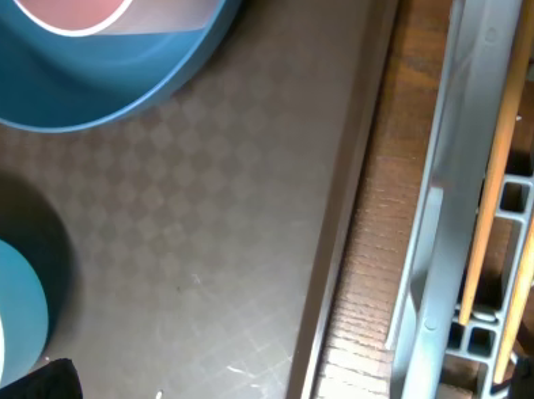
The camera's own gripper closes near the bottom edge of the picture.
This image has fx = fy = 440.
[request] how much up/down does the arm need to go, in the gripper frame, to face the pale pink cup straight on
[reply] Up 7.9 centimetres
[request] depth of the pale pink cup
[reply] Around 24.3 centimetres
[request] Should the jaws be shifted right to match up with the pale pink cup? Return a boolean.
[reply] False
